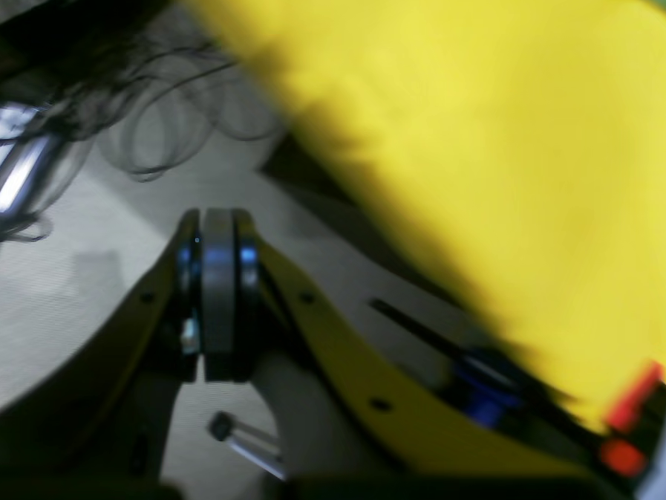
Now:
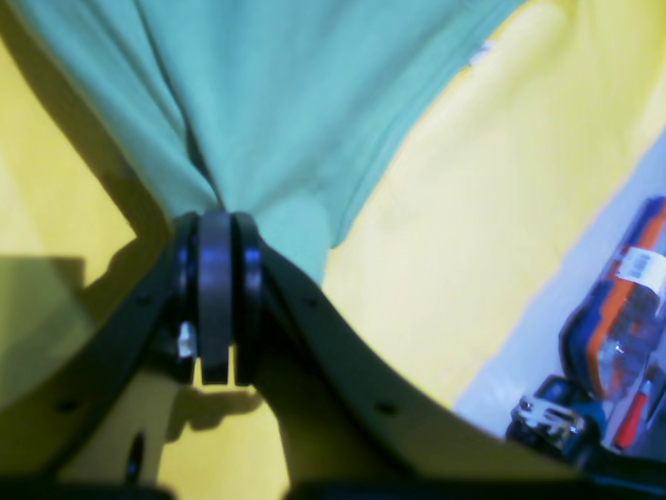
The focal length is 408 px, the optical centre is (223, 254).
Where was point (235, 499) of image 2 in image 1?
[612, 341]
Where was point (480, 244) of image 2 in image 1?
out of view
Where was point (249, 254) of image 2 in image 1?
on the gripper
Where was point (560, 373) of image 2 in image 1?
out of view
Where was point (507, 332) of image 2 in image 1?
out of view
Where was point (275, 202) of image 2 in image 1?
out of view
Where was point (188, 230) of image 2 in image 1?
on the gripper
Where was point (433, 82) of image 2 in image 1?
out of view
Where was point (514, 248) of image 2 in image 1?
out of view
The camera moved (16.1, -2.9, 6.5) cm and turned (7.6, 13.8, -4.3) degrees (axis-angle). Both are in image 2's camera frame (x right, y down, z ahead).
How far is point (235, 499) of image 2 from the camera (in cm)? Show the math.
In image 1: (612, 341)
Lens distortion: small
Without the rotation = (612, 341) rotated by (-7.6, -13.8, 4.3) degrees = (459, 402)
Shift in x = 459 - 235 = 224 px
Pixels from centre = 459 - 223 = 236 px
Depth = (focal length * move right - pixels from centre * move ahead) / shift = (408 * 16.1 - 236 * 6.5) / 224 = (6568.8 - 1534) / 224 = 5034.8 / 224 = 22.5 cm
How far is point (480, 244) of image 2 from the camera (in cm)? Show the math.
In image 1: out of view, so can't triangulate
Estimated depth ≈ 27.7 cm
